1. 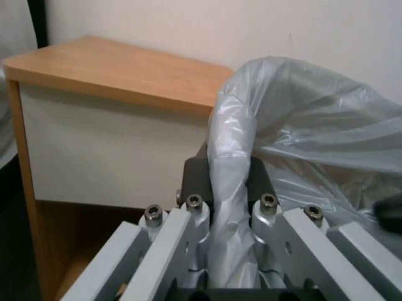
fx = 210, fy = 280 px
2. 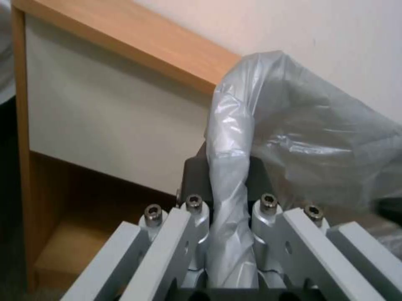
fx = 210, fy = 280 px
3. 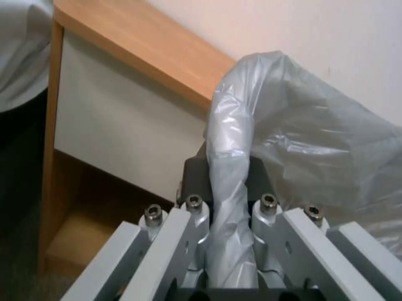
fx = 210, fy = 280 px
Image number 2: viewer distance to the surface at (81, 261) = 17.9 inches
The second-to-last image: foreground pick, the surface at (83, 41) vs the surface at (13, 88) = The surface at (83, 41)
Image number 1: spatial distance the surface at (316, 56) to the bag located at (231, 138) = 25.2 inches
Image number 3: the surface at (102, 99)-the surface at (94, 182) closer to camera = The surface at (102, 99)
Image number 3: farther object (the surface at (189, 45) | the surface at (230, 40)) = The surface at (230, 40)
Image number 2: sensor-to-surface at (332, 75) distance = 23.9 inches
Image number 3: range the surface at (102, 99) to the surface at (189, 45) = 7.4 inches
